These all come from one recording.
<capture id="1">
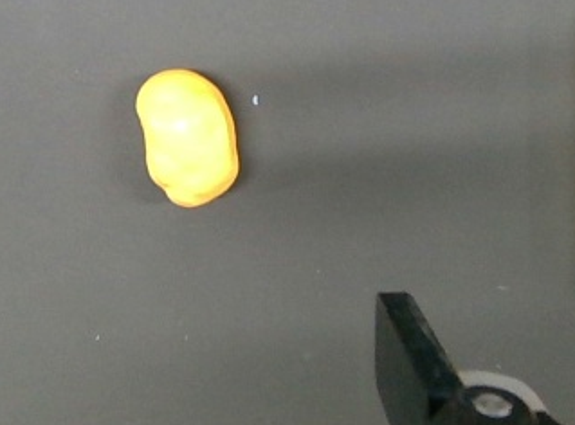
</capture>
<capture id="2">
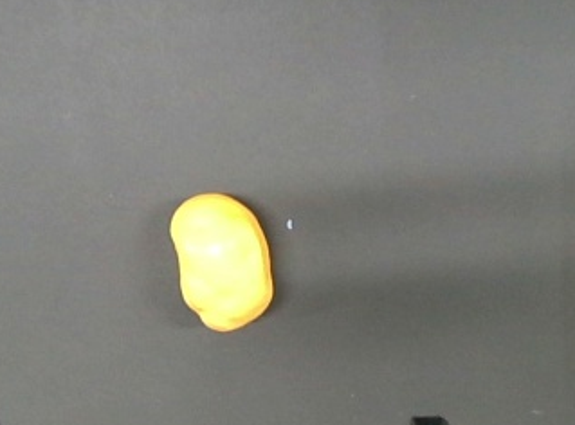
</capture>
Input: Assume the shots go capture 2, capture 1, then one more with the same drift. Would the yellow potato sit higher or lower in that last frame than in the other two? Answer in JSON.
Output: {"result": "higher"}
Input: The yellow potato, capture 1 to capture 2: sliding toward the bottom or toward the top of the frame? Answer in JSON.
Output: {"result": "toward the bottom"}
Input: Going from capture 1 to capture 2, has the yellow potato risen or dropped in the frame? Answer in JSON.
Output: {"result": "dropped"}
